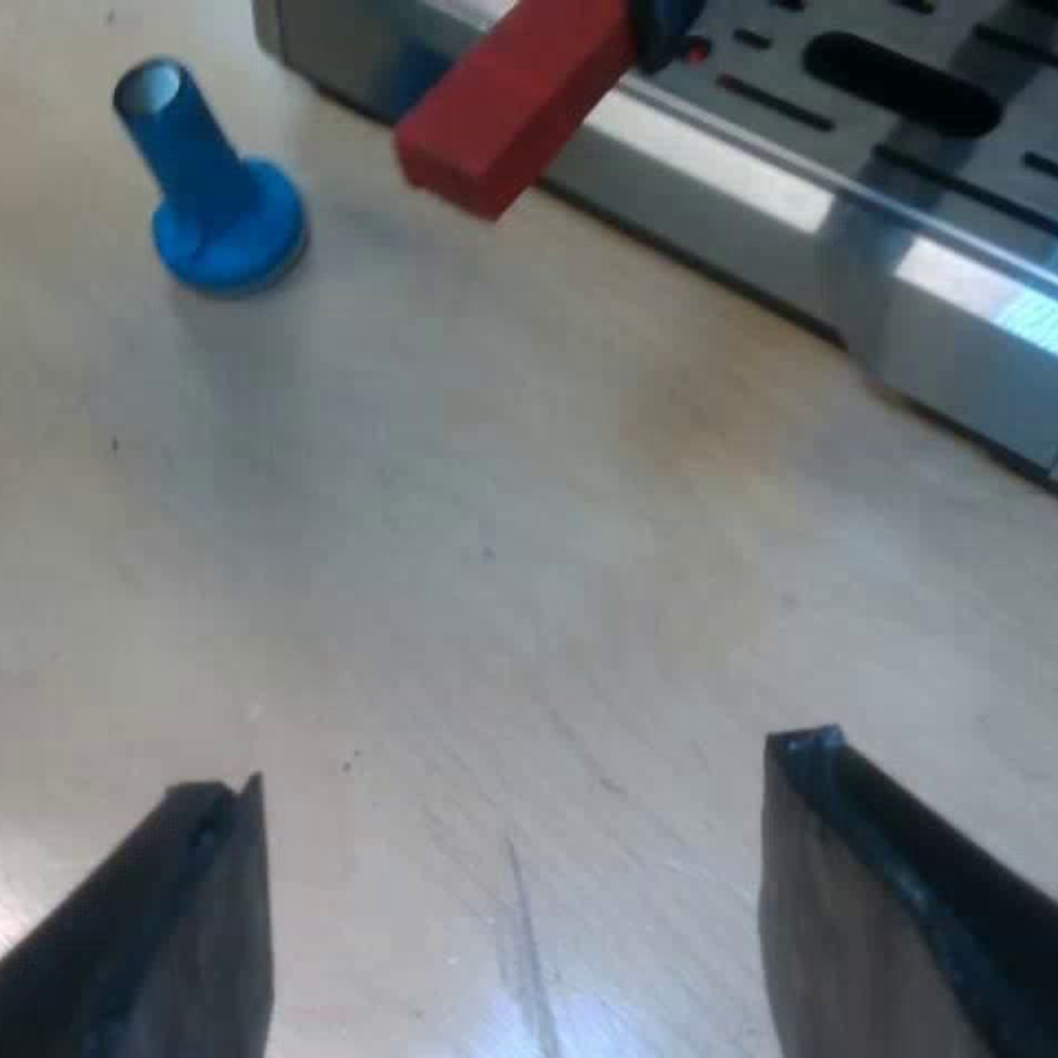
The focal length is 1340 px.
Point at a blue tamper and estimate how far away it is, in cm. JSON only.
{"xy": [208, 188], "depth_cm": 41.8}
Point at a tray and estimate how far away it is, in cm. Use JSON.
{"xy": [946, 243], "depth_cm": 33.8}
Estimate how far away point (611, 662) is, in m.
0.368
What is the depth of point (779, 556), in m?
0.372
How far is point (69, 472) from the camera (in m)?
0.430
